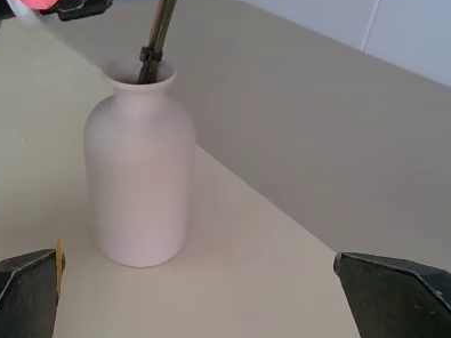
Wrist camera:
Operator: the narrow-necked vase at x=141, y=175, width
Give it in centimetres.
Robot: 7.4
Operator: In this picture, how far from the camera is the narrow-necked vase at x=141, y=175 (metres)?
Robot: 0.288
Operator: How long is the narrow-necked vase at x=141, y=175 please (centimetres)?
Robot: 14.1
